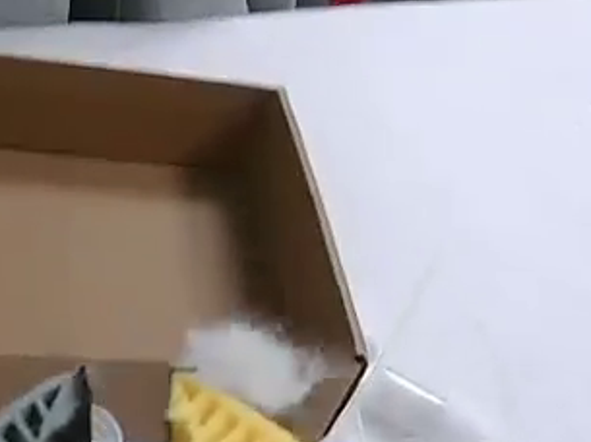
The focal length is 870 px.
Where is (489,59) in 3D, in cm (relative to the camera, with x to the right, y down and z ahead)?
(13.0, -11.0, 62.7)

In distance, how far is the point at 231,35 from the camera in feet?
1.83

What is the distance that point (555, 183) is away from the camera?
0.52 meters

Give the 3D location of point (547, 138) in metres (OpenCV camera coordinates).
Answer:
(0.150, -0.049, 0.558)

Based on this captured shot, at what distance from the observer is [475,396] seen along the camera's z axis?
14.52 inches

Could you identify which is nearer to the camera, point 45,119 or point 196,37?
point 45,119

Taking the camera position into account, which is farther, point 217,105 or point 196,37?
point 196,37

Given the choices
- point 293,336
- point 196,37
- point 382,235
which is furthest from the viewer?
point 196,37

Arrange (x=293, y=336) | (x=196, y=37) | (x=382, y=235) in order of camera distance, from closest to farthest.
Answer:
(x=293, y=336)
(x=382, y=235)
(x=196, y=37)

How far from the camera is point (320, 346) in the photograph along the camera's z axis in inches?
13.13

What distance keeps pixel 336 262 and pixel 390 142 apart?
189 mm

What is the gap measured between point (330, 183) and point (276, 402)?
0.16 metres

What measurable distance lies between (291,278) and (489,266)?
0.12 meters

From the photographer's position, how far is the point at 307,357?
34.4 centimetres

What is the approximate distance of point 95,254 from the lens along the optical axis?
0.37 m

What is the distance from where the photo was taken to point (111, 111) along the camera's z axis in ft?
1.34

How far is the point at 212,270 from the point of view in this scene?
0.39m

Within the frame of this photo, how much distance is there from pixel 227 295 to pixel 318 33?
0.27 meters

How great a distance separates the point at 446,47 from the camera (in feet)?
2.06

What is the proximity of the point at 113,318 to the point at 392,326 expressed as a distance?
12.2 cm

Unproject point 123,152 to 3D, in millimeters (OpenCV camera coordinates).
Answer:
(-84, -34, 425)

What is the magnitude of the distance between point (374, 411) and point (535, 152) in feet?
0.82
